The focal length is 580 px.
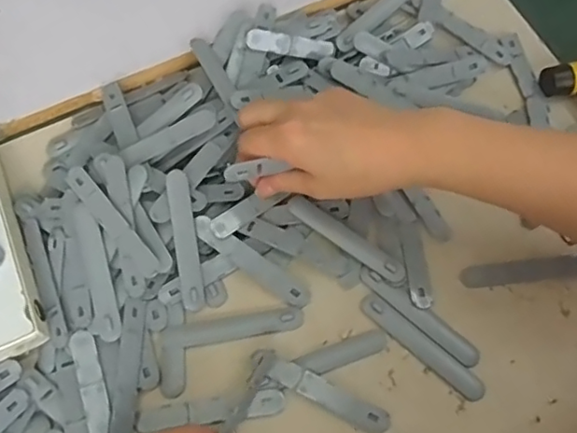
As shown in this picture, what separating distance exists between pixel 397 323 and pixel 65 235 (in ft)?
0.76

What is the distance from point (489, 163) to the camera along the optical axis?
321mm

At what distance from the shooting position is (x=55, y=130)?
0.44 m

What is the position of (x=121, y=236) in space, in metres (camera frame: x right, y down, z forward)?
(-0.110, 0.013, 0.381)

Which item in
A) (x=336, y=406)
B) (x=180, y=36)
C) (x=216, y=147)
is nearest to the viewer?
(x=336, y=406)

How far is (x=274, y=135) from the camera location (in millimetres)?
357

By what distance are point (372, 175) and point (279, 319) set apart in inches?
4.67

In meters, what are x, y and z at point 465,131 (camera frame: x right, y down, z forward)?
(0.101, -0.049, 0.329)

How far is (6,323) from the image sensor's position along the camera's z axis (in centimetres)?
36.0

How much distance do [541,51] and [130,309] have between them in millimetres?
379

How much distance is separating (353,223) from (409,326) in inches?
3.20

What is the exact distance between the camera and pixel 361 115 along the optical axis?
35.2 centimetres

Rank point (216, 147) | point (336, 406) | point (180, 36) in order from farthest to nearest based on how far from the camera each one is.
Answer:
point (180, 36), point (216, 147), point (336, 406)

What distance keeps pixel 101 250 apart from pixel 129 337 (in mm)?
62

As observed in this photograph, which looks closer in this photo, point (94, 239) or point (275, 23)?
point (94, 239)

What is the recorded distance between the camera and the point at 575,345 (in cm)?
38.0

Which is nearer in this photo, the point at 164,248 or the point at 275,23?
the point at 164,248

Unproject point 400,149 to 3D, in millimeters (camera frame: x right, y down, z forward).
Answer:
(66, -39, 340)

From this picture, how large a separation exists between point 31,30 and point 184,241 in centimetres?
23.3

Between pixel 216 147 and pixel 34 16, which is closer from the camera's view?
pixel 216 147

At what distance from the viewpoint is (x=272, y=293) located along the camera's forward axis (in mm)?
397

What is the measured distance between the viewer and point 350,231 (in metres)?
0.41

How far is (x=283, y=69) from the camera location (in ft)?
1.42
